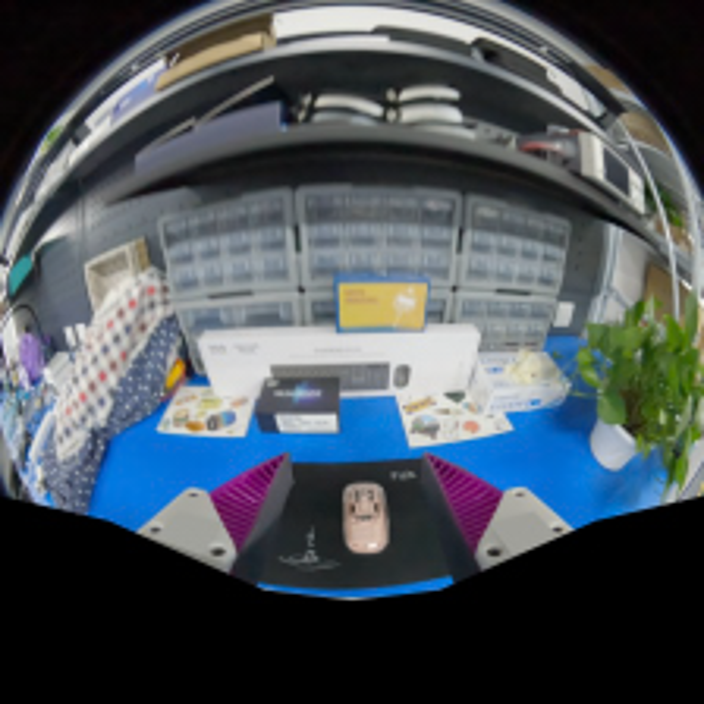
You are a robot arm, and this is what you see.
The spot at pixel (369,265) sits 19 inches from the camera.
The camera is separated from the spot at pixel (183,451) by 16 inches.
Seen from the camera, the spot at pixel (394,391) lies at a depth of 21 inches.
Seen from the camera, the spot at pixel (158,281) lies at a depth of 20 inches.
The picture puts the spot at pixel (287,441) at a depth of 18 inches.
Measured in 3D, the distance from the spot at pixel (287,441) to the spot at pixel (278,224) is 15 inches.
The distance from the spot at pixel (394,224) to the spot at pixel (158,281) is 21 inches.
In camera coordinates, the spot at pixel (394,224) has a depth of 17 inches.
